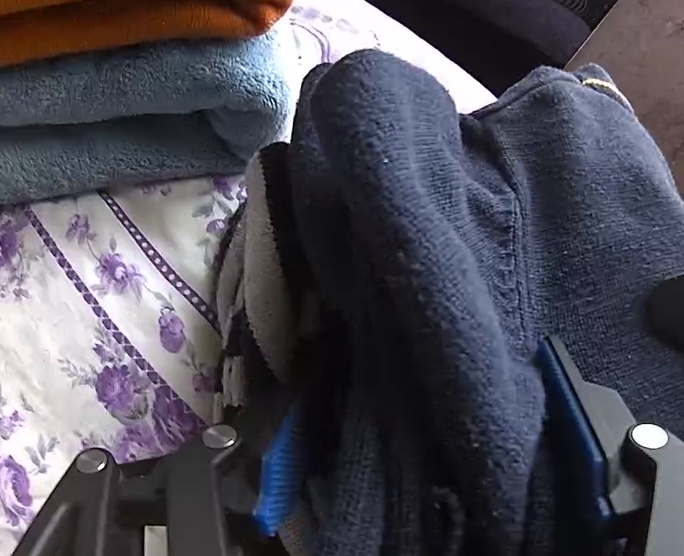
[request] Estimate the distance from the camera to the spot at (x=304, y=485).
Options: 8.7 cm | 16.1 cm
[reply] 8.7 cm
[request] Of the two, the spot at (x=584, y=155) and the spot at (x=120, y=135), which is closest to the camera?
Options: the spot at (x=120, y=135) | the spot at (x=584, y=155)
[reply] the spot at (x=584, y=155)
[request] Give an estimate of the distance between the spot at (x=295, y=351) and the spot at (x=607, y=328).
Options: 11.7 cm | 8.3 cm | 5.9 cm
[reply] 8.3 cm
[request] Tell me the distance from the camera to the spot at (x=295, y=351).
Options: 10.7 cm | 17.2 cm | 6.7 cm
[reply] 10.7 cm
